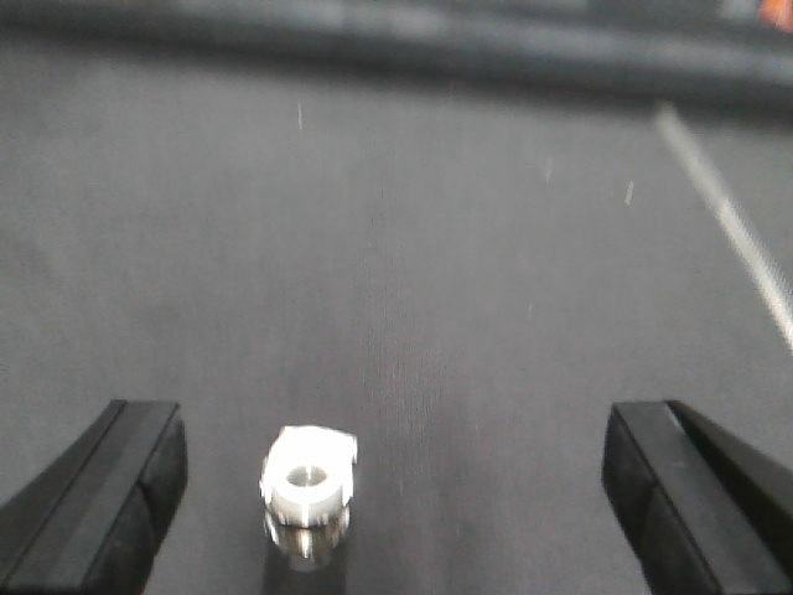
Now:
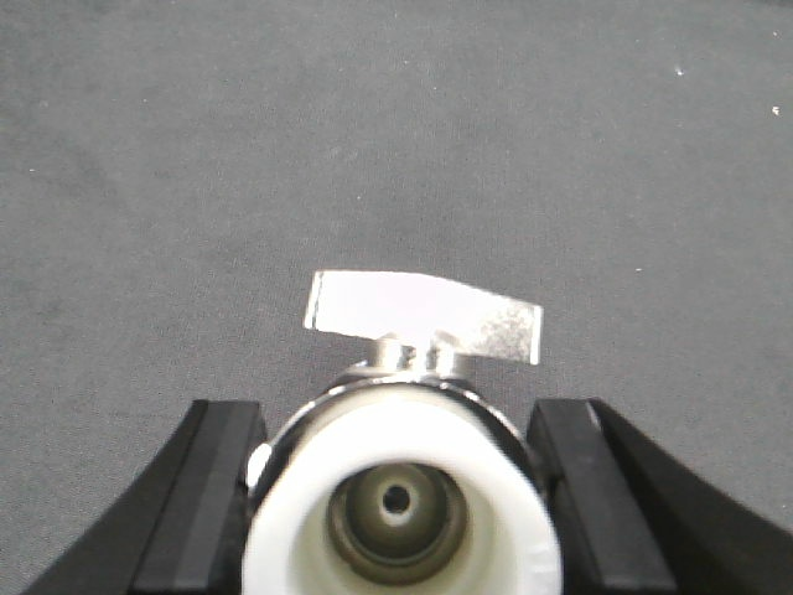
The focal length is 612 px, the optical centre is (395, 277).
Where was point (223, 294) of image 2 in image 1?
[150, 349]
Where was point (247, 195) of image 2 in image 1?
[175, 268]
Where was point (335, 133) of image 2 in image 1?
[258, 219]
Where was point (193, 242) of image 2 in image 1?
[123, 308]
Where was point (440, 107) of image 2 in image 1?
[350, 198]
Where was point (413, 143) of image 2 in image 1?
[327, 225]
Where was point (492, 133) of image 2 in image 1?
[396, 217]
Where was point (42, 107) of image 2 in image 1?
out of view
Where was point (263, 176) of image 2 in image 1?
[191, 254]
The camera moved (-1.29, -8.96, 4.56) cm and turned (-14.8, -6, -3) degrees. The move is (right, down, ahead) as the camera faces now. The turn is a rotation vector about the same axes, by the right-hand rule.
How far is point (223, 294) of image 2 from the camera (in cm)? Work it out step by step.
Match in image 1: (150, 349)
Lens distortion: small
With the camera's turn undone = (150, 349) rotated by (14.8, 6, 3) degrees = (222, 179)
Disparity in y = 179 - 294 = -115 px
Pixels from centre = 179 - 277 = -98 px
Depth = (focal length * move down - pixels from centre * move ahead) / disparity = (612 * (-8.96) - (-98) * 4.56) / (-115) = (-5483.52 - (-446.88)) / (-115) = -5036.64 / (-115) = 43.8 cm
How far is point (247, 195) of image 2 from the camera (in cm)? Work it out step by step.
Match in image 1: (175, 268)
Lens distortion: small
With the camera's turn undone = (175, 268) rotated by (14.8, 6, 3) degrees = (243, 98)
Disparity in y = 98 - 195 = -97 px
Pixels from centre = 98 - 277 = -179 px
Depth = (focal length * move down - pixels from centre * move ahead) / disparity = (612 * (-8.96) - (-179) * 4.56) / (-97) = (-5483.52 - (-816.24)) / (-97) = -4667.28 / (-97) = 48.1 cm
